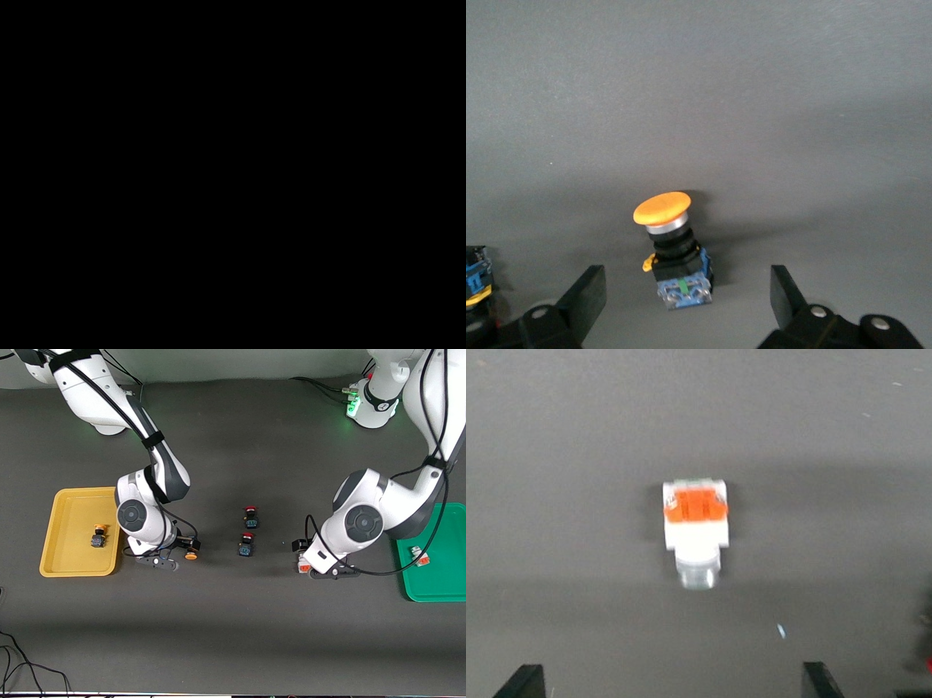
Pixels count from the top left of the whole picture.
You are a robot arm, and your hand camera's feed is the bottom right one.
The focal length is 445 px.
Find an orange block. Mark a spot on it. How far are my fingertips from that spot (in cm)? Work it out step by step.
Where the fingertips would meet: at (675, 693), depth ≈ 16.4 cm
Orange block: at (697, 506), depth ≈ 25.1 cm
Forward = object depth - fingertip depth = 25.1 - 16.4 = 8.7 cm
Right of the fingertips ≈ 0.7 cm
Down from the fingertips ≈ -7.3 cm
Straight-line distance = √(forward² + right² + down²) = √(8.7² + 0.7² + (-7.3)²) = 11.4 cm
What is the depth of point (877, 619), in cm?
30.9
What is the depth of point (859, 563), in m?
0.295
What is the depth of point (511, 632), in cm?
29.9
